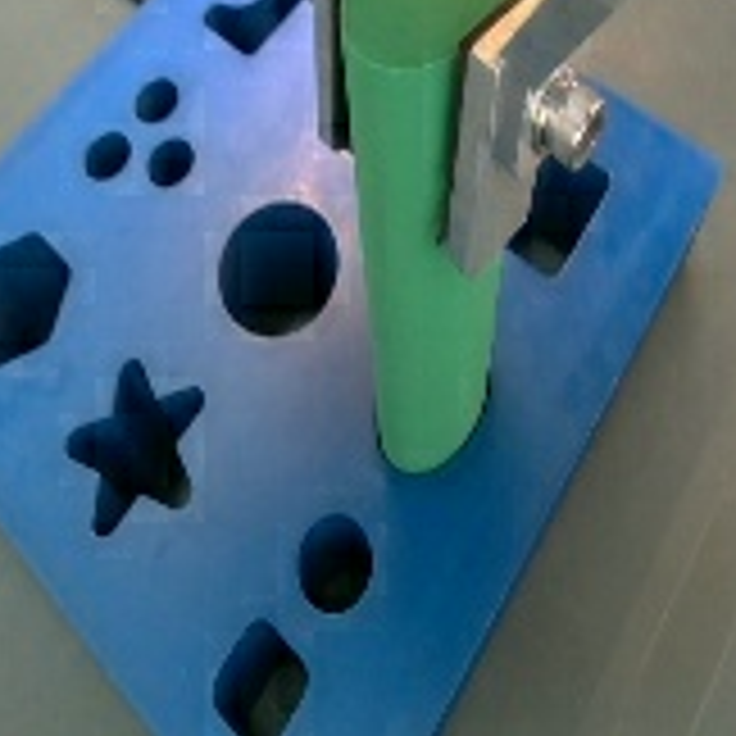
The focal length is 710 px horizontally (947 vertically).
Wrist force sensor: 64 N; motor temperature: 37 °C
Point (347, 647) and point (243, 97): how much farther off is the second one (centimetres)? 7.4
I'm wondering how far the spot at (488, 588) is from the peg at (424, 224). Measure in centimetres. 9.9
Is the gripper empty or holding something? The gripper is holding a green object.
Find the distance between the spot at (488, 588) and the camera. Measure in centimetres. 21.1
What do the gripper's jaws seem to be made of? Shiny metal
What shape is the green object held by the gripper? A cylinder
Give me the depth of the peg at (424, 224). Measure in centimetres. 14.6
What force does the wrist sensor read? 64 N
